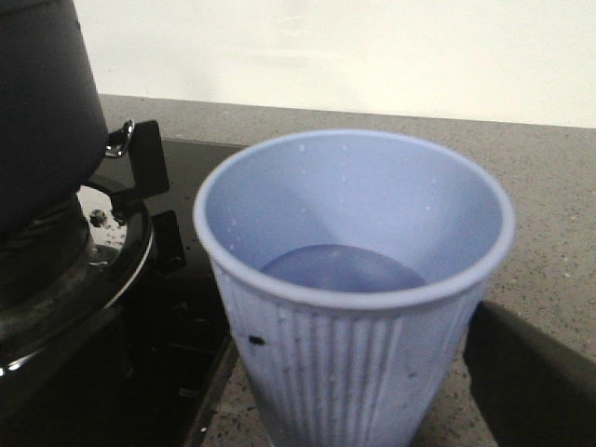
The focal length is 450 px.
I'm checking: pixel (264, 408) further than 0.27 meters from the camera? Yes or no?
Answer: No
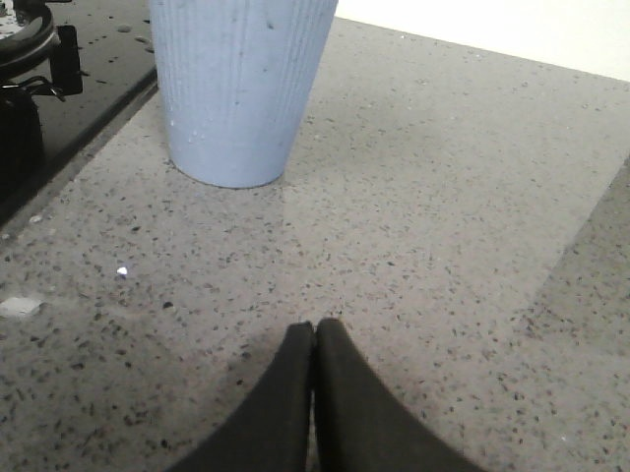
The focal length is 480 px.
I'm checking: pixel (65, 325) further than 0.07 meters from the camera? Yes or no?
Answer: Yes
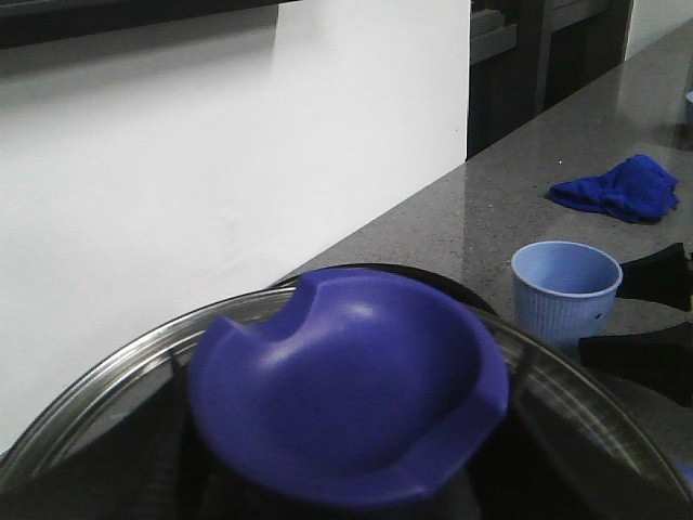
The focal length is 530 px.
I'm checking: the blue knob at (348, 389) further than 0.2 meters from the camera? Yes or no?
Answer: No
